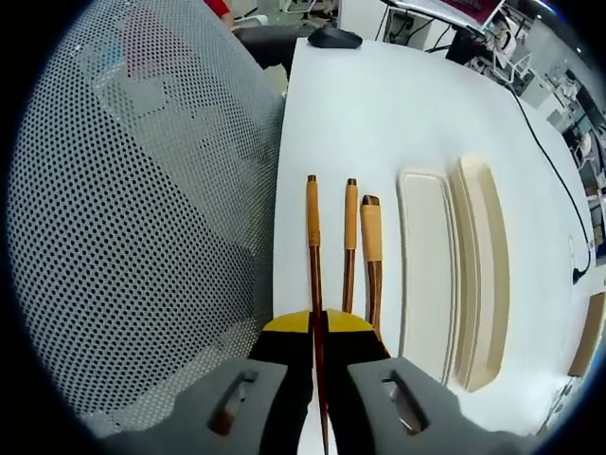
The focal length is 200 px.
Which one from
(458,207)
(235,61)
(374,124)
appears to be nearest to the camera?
(235,61)

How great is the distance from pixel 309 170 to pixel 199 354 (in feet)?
0.588

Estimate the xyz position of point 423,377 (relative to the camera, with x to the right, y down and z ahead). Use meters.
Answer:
(0.038, 0.054, 0.045)

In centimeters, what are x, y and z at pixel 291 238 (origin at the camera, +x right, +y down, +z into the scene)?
(-1.8, 1.3, 16.4)

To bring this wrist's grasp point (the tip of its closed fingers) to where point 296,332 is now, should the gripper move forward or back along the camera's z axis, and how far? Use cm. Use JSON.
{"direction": "back", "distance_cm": 4.2}

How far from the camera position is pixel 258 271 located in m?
0.169

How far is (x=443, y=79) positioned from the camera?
24.2 centimetres

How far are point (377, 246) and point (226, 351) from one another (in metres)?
0.147

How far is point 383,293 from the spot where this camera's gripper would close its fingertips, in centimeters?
5.0

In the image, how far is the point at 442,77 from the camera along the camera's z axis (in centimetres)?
24.4

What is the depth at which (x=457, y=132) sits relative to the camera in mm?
199

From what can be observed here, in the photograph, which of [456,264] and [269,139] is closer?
[456,264]

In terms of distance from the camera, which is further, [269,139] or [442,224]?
[269,139]

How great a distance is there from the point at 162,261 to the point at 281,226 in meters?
0.100

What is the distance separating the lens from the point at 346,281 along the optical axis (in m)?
0.151

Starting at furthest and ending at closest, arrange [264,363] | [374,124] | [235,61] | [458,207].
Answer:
[374,124]
[458,207]
[235,61]
[264,363]

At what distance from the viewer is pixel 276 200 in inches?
6.85

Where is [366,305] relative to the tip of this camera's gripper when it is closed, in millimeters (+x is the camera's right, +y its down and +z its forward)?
(31, 10, 17)

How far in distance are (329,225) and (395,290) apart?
7.8cm

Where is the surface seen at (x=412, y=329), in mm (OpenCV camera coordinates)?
(83, 90, 137)

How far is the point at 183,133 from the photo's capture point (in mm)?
100

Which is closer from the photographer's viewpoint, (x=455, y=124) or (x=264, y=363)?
(x=264, y=363)

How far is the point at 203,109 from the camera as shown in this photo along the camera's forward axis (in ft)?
0.369

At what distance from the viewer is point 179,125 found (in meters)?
0.096

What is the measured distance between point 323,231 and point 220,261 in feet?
0.278

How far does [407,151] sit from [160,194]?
0.220 m

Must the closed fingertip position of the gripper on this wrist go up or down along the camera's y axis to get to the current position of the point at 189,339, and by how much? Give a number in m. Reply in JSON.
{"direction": "down", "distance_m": 0.023}
